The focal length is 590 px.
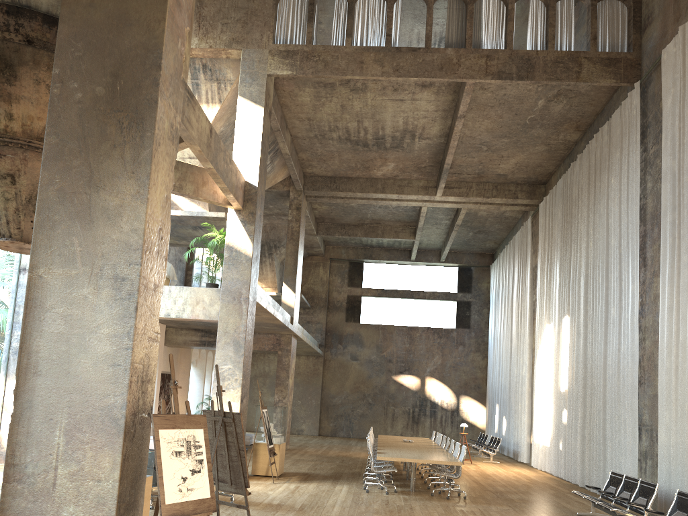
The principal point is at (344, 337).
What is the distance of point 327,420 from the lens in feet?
94.3

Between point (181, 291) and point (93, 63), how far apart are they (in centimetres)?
747

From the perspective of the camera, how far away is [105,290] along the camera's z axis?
5506 mm

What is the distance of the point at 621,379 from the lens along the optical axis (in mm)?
12092

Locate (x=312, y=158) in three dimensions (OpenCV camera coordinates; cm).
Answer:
(-102, -571, 1883)

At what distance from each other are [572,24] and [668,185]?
4925mm

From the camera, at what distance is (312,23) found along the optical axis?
13.0 m

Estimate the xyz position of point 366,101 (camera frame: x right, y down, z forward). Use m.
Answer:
(0.57, -6.01, 15.00)

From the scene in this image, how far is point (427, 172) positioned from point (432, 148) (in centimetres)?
184

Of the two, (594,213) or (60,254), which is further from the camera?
(594,213)

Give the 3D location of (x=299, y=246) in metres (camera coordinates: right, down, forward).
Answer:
(-1.52, -3.12, 20.11)

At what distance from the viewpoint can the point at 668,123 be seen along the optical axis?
35.1 feet

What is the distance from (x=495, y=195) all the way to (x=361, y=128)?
5.74 meters

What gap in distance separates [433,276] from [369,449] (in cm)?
4766

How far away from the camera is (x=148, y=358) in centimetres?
579

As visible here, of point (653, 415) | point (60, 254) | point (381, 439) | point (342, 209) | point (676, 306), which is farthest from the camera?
point (342, 209)

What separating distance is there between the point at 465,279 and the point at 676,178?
18.9m

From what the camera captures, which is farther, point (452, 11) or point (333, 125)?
point (333, 125)

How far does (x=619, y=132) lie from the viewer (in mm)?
13045

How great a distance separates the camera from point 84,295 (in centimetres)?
552

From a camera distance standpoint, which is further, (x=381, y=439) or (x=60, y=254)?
(x=381, y=439)

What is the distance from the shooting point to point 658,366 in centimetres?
1094

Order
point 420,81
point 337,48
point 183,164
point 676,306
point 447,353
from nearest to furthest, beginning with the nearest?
point 676,306 < point 183,164 < point 337,48 < point 420,81 < point 447,353
